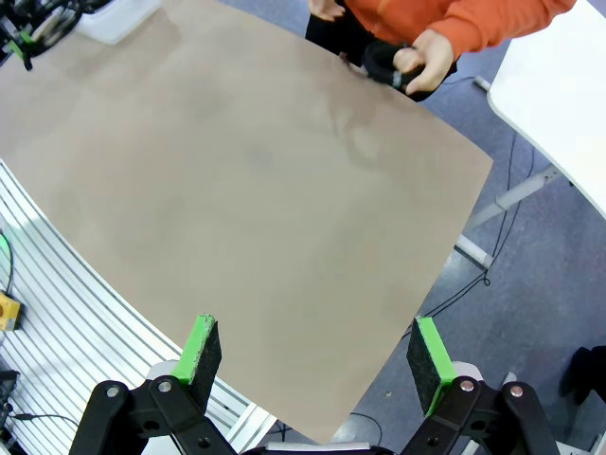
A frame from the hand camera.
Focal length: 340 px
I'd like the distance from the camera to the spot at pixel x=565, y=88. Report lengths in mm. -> Looks like 685 mm.
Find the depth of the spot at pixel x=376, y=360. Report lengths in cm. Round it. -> Its depth is about 50 cm.
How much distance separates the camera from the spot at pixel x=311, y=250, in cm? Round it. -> 53 cm from the camera.
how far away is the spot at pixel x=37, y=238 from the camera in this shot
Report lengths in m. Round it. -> The depth is 0.65 m.
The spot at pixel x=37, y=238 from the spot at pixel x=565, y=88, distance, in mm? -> Best guess: 1417 mm.
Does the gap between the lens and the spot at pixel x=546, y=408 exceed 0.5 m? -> Yes
